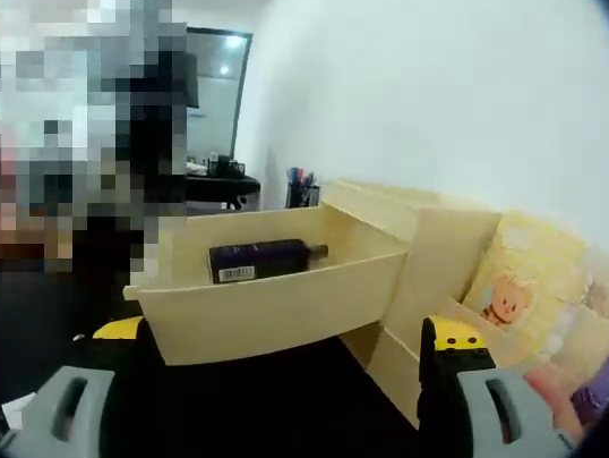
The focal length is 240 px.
**Quick one: depth of the drawer at <268, 305>? I need it in centimeters.**
Somewhere near 11.9 cm.

**How much distance separates the camera from pixel <211, 25>? I need it in centimeters.**
About 172.9 cm from the camera.

**how far apart the dark bottle at <258, 260> and pixel <388, 281>
I need it in centimeters.**
~10.9 cm

**Work out how far the pen cup at <301, 189> is from the camera's viewpoint. I need it in centimeters.**
62.4 cm or so.

**Let me know the depth of the cabinet at <445, 251>. I need it in centimeters.**
16.5 cm or so.

